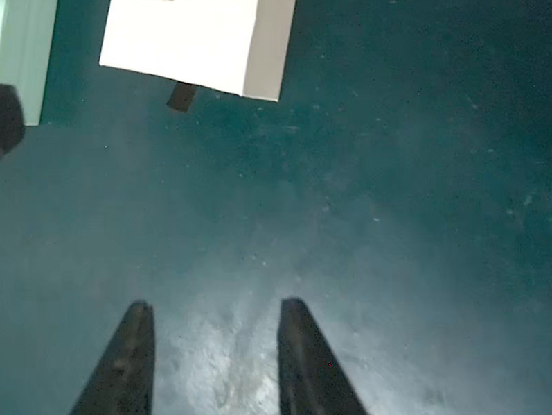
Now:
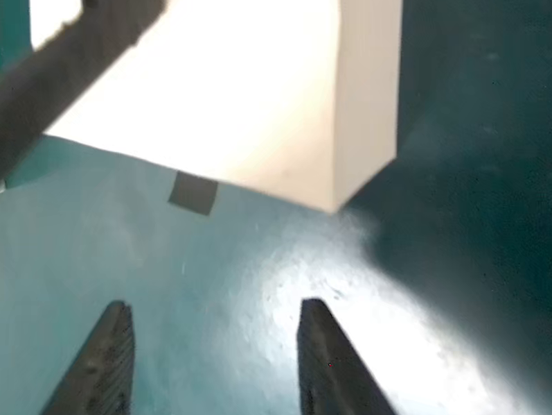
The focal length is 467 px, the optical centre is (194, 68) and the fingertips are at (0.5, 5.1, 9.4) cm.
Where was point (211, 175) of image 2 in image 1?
[192, 83]
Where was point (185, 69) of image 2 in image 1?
[191, 33]
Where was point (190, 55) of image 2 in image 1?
[194, 28]
